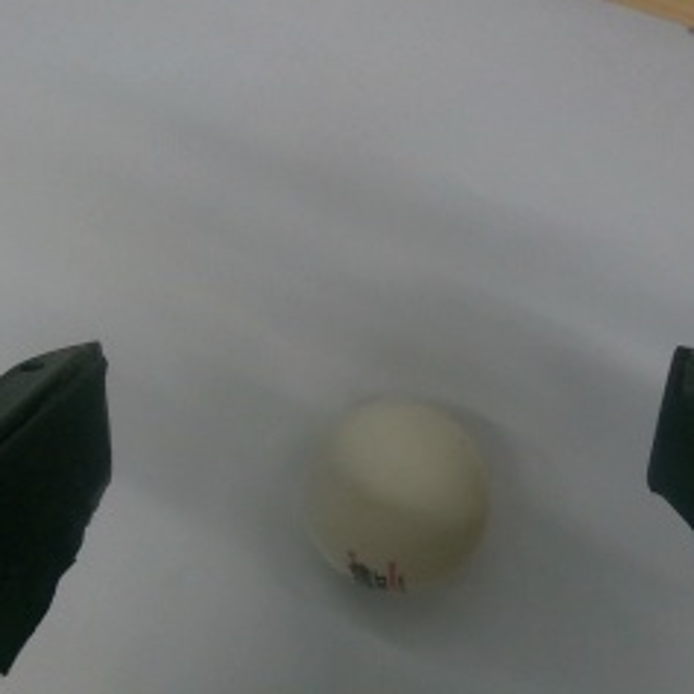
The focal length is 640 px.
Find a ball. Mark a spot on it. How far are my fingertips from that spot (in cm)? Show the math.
Where the fingertips would meet: pixel (365, 379), depth ≈ 11.2 cm
Ball: pixel (402, 493), depth ≈ 12.4 cm
Forward = object depth − fingertip depth = 12.4 − 11.2 = 1.2 cm
Right of the fingertips ≈ 0.8 cm
Down from the fingertips ≈ 2.3 cm
Total distance = √(forward² + right² + down²) = √(1.2² + 0.8² + 2.3²) = 2.7 cm
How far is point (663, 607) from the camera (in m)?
0.15
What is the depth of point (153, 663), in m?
0.15
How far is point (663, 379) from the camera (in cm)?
17.0
